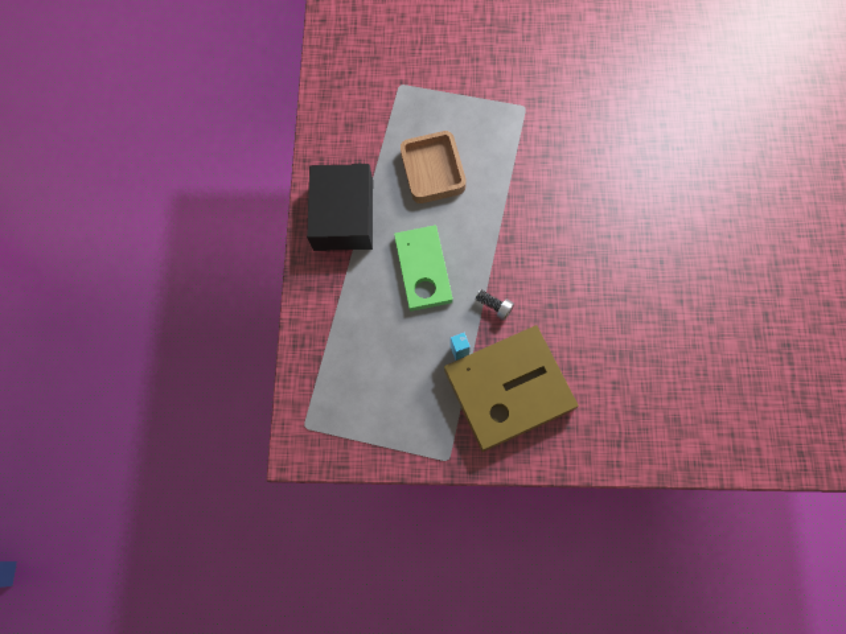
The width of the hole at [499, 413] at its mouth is 0.027 metres.
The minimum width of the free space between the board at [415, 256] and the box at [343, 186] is 0.035 metres.
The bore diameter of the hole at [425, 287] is 0.033 metres.
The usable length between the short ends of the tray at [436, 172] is 0.090 metres.
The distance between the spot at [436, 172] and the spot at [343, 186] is 0.157 metres.
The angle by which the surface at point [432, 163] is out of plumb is 90°.
